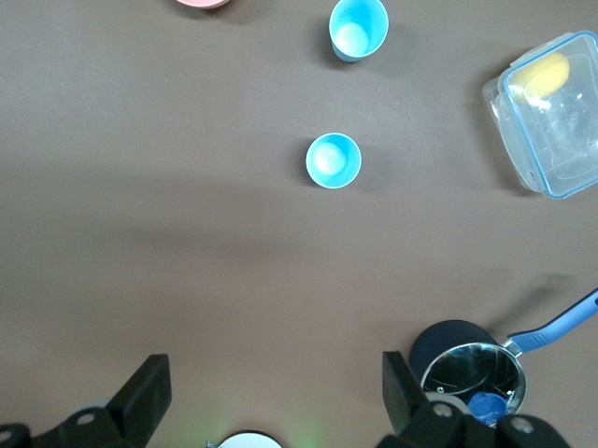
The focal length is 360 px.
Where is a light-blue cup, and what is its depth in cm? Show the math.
Pixel: (358, 21)
Opposite edges: (330, 31), (387, 31)
Span in the image = 387 - 330 = 57 px
True span ≈ 8.1 cm
Depth = focal length * true span / span in the image = 360 * 8.1 / 57 = 51.2 cm
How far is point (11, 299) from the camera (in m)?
0.65
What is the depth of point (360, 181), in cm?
58.9
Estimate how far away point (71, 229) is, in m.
0.62
